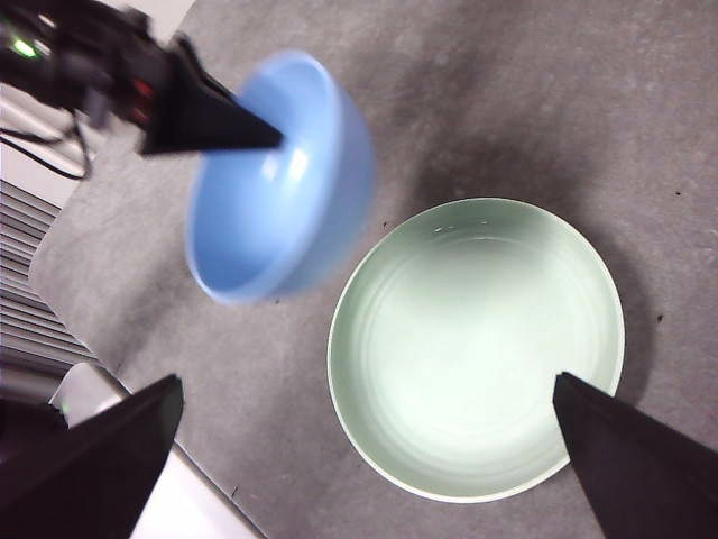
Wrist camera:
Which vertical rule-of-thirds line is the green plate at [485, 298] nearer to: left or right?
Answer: right
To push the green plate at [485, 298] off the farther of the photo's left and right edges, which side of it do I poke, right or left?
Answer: right
